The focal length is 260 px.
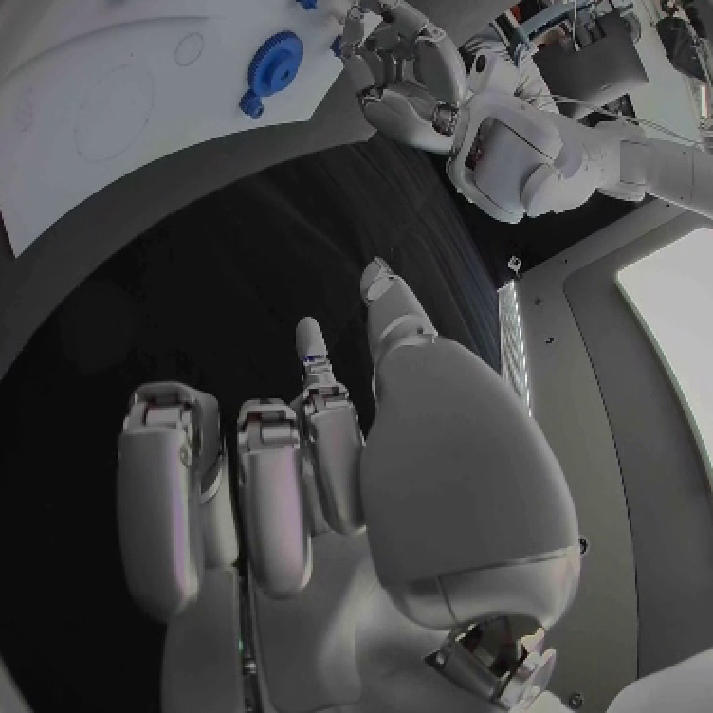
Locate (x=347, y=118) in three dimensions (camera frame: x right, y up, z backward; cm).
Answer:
(-2.6, 41.0, -46.5)

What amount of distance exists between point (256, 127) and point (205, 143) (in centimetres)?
8.3

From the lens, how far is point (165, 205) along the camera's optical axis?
0.23 m

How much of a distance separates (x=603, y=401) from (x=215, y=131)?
1962 mm

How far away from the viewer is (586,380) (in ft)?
4.22

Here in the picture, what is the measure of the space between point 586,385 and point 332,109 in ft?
6.15

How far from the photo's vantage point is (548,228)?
2121mm

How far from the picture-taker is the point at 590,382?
125.9 centimetres

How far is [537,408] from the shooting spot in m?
1.49

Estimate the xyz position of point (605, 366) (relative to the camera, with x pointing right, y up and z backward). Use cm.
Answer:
(166.8, -3.0, -120.8)

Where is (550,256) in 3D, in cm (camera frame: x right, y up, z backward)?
(211.7, 92.0, -224.2)

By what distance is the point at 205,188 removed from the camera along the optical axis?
0.939 feet

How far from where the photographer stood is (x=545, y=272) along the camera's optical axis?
85.99 inches

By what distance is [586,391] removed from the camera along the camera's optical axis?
49.25 inches

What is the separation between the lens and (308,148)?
0.46 meters

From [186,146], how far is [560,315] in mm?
2460
